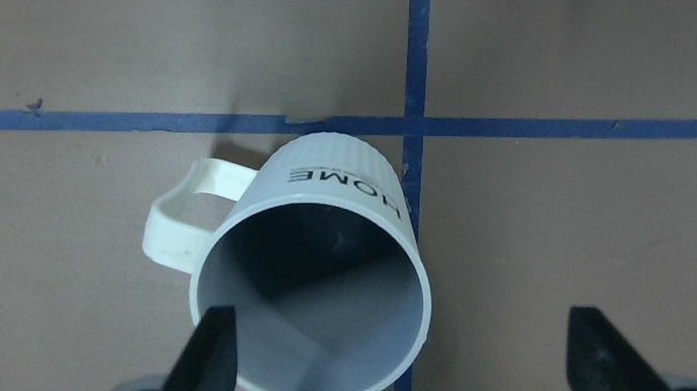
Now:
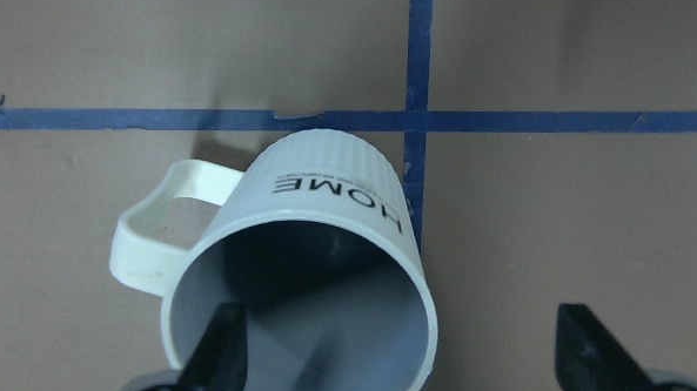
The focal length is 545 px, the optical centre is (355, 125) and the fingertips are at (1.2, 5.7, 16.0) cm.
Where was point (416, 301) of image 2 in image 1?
[412, 280]
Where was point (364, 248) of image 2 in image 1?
[366, 237]
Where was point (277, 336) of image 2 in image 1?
[288, 316]
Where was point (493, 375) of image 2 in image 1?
[484, 362]
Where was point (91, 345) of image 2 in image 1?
[111, 333]
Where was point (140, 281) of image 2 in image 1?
[170, 258]
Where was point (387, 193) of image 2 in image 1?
[387, 186]
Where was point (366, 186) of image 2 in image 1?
[369, 179]
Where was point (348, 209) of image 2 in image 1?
[354, 196]
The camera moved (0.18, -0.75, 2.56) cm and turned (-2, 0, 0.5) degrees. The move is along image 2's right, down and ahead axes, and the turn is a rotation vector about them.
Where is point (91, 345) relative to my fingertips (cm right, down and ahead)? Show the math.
In image 1: (111, 333)
Lens distortion: small
Without the rotation = (111, 333) rotated by (2, 0, -0.5) degrees = (116, 314)
Shift in y = 314 - 345 = -31 px
Pixels from centre = 314 - 125 = 189 px
Depth = (focal length * move down - pixels from centre * move ahead) / shift = (545 * (-0.75) - 189 * 2.56) / (-31) = (-408.75 - 483.84) / (-31) = -892.59 / (-31) = 28.8 cm
Right of the camera = (x - centre x) * depth / focal length = (91 - 355) * 28.8 / 545 = -14.0 cm
Down from the camera = (y - centre y) * depth / focal length = (345 - 125) * 28.8 / 545 = 11.6 cm
Offset = (right, down, depth) - fingertips = (-14.0, 11.6, 28.8) - (1.2, 5.7, 16.0) = (-15.2, 5.9, 12.8) cm
Would closing now pinch that exact spot? no
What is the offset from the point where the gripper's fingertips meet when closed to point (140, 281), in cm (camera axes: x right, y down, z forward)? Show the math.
In image 1: (170, 258)
Lens distortion: small
Without the rotation = (170, 258) rotated by (2, 0, -0.5) degrees = (173, 240)
Shift in y = 240 - 281 = -41 px
Pixels from centre = 240 - 125 = 115 px
Depth = (focal length * move down - pixels from centre * move ahead) / shift = (545 * (-0.75) - 115 * 2.56) / (-41) = (-408.75 - 294.4) / (-41) = -703.15 / (-41) = 17.1 cm
Right of the camera = (x - centre x) * depth / focal length = (140 - 355) * 17.1 / 545 = -6.7 cm
Down from the camera = (y - centre y) * depth / focal length = (281 - 125) * 17.1 / 545 = 4.9 cm
Offset = (right, down, depth) - fingertips = (-6.7, 4.9, 17.1) - (1.2, 5.7, 16.0) = (-7.9, -0.8, 1.1) cm
Would closing now pinch that exact spot? no
